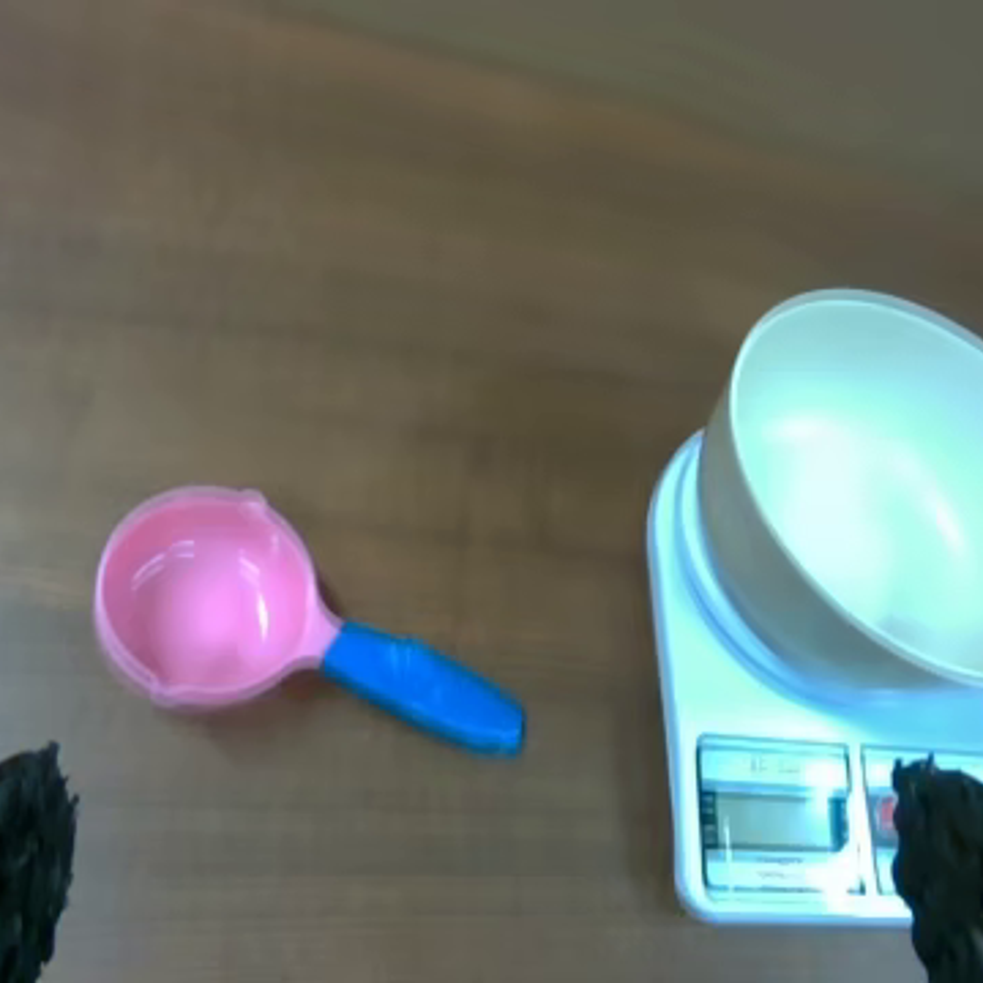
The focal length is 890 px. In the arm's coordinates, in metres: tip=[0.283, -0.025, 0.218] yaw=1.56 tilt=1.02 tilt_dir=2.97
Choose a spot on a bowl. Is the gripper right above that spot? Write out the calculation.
Bowl: pixel (910, 522)
Going straight down, the gripper lands at: (318, 948)
Offset right in the image ≈ 0.237 m
Offset up in the image ≈ 0.172 m
Image right, in the arm's axes = (cos(yaw), sin(yaw)) = (cos(1.56), sin(1.56)) = (0.011, 1.000)
Image up, in the arm's axes = (-sin(yaw), cos(yaw)) = (-1.000, 0.011)
Move = offset right · image right + offset up · image up = 0.237 · (0.011, 1.000) + 0.172 · (-1.000, 0.011) = (-0.169, 0.239) m
Goal = tip + move = (0.283, -0.025) + (-0.169, 0.239) = (0.114, 0.214) m
Distance to move = √((-0.169)² + 0.239²) = 0.293 m
Lined up (within 0.02 m)? 0.293 ≥ 0.02, so no
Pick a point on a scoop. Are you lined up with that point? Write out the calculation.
Scoop: pixel (217, 623)
Going straight down, the gripper lands at: (318, 948)
Offset right in the image ≈ -0.049 m
Offset up in the image ≈ 0.104 m
Image right, in the arm's axes = (cos(yaw), sin(yaw)) = (cos(1.56), sin(1.56)) = (0.011, 1.000)
Image up, in the arm's axes = (-sin(yaw), cos(yaw)) = (-1.000, 0.011)
Move = offset right · image right + offset up · image up = -0.049 · (0.011, 1.000) + 0.104 · (-1.000, 0.011) = (-0.105, -0.048) m
Goal = tip + move = (0.283, -0.025) + (-0.105, -0.048) = (0.178, -0.073) m
Distance to move = √((-0.105)² + (-0.048)²) = 0.115 m
Lined up (within 0.02 m)? 0.115 ≥ 0.02, so no
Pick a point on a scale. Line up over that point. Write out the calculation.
Scale: pixel (787, 746)
Going straight down, the gripper lands at: (318, 948)
Offset right in the image ≈ 0.171 m
Offset up in the image ≈ 0.073 m
Image right, in the arm's axes = (cos(yaw), sin(yaw)) = (cos(1.56), sin(1.56)) = (0.011, 1.000)
Image up, in the arm's axes = (-sin(yaw), cos(yaw)) = (-1.000, 0.011)
Move = offset right · image right + offset up · image up = 0.171 · (0.011, 1.000) + 0.073 · (-1.000, 0.011) = (-0.071, 0.172) m
Goal = tip + move = (0.283, -0.025) + (-0.071, 0.172) = (0.212, 0.147) m
Distance to move = √((-0.071)² + 0.172²) = 0.186 m
Lined up already (within 0.02 m)? 0.186 ≥ 0.02, so no
